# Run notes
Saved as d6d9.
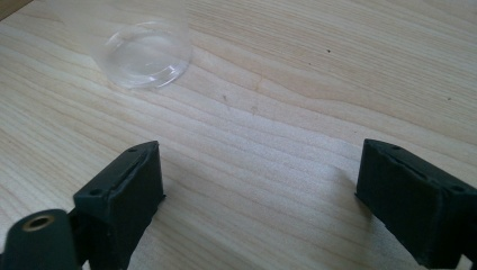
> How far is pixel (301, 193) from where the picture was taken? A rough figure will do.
4 in
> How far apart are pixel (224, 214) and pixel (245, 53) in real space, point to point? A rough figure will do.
4 in
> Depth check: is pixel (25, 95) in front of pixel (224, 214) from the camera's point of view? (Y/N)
N
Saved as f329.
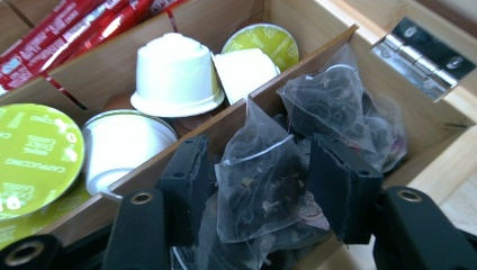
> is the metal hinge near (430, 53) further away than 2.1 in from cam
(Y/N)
Y
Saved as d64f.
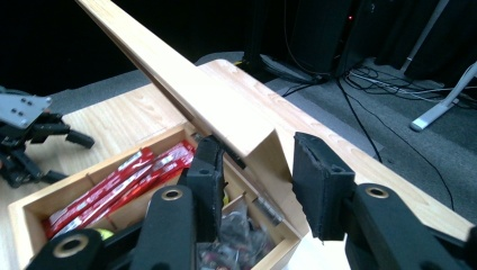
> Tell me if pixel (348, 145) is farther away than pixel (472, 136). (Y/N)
N
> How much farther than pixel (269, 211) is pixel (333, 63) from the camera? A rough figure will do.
53 in
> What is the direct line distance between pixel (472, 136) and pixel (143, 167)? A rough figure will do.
73 in
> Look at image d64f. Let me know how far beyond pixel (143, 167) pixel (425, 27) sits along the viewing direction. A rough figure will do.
54 in
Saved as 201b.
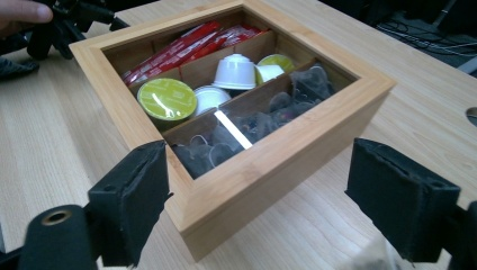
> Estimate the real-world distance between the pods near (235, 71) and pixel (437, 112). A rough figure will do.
11 in
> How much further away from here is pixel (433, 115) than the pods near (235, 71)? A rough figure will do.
3 in
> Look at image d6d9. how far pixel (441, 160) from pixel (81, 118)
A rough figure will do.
7 in
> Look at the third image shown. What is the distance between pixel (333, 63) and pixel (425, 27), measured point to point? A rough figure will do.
28 in
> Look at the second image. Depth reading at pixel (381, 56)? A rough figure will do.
5 in
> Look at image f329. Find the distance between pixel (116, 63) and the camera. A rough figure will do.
5 in
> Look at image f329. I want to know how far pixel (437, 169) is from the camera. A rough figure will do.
4 in
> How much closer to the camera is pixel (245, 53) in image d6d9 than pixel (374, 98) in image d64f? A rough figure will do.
59 in
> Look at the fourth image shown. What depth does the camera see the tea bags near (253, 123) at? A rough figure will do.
9 in
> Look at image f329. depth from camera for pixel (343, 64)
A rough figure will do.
5 in
